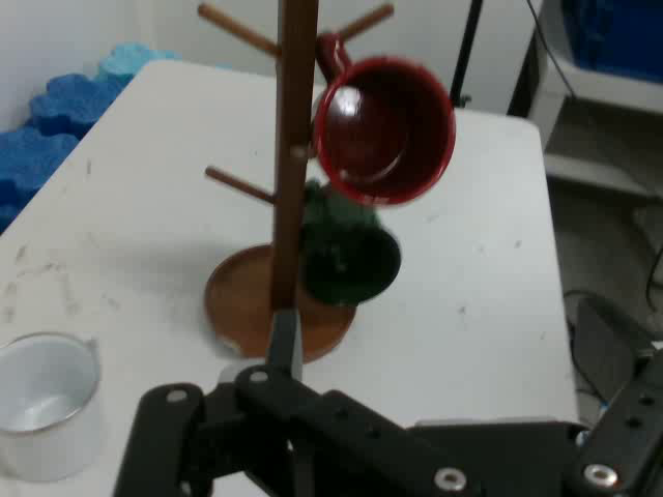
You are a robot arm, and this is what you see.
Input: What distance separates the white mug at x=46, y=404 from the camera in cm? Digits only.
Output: 50.1
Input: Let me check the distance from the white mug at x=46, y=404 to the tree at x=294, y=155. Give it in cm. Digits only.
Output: 28.0
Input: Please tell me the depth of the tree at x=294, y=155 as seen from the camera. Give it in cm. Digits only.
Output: 45.3
